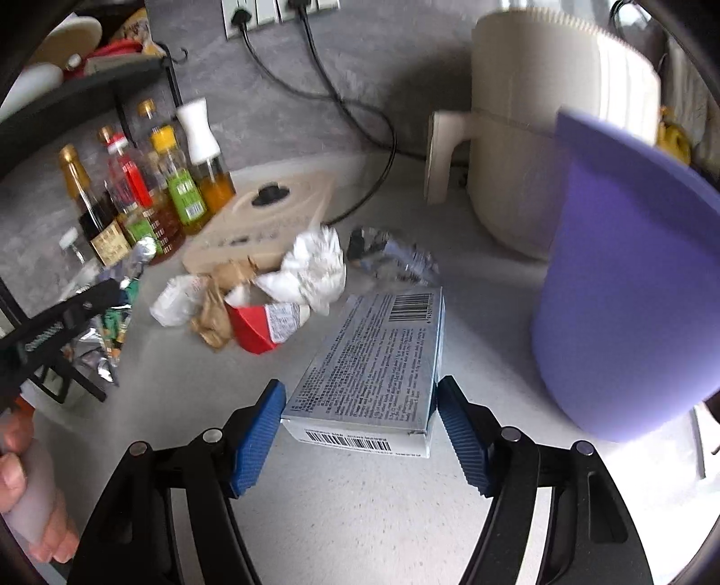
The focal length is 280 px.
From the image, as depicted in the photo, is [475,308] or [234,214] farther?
[234,214]

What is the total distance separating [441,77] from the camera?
0.280 m

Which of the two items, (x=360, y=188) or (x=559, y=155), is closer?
(x=559, y=155)

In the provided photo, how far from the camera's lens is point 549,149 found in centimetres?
15.8

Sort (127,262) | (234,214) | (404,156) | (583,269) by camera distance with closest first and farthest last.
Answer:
(583,269), (127,262), (234,214), (404,156)

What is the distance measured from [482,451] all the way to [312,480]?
11.6 centimetres

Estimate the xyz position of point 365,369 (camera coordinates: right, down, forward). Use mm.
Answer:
(3, 28, 125)

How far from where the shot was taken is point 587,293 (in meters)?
0.100

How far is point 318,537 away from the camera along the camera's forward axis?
117 millimetres

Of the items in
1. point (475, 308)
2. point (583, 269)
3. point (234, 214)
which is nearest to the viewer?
point (583, 269)

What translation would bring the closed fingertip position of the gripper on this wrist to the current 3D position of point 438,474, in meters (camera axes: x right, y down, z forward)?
(0.045, 0.060, 0.007)

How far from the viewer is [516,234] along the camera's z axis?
23.6cm

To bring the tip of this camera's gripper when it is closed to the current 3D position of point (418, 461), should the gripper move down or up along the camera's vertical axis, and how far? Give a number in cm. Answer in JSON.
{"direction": "down", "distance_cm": 5.4}

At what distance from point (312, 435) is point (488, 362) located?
0.438 ft

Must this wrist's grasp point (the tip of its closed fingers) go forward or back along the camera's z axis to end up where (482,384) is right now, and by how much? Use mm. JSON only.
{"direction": "forward", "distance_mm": 42}

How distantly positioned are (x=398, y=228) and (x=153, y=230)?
344mm

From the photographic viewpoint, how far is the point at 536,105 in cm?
14.0

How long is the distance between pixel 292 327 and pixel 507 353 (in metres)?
0.167

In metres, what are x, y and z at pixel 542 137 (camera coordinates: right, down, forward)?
(0.147, -0.138, 0.155)

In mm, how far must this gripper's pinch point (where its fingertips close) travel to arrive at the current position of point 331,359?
20

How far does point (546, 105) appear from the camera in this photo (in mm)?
134

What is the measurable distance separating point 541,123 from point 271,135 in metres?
0.387

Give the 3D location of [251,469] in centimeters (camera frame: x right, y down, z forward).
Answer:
(-3.4, 5.0, 7.0)

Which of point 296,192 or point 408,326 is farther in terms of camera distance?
point 296,192

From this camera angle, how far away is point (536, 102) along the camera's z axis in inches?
5.45

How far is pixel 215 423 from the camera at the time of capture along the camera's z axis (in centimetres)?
17.1

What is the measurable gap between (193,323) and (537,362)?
0.274 metres
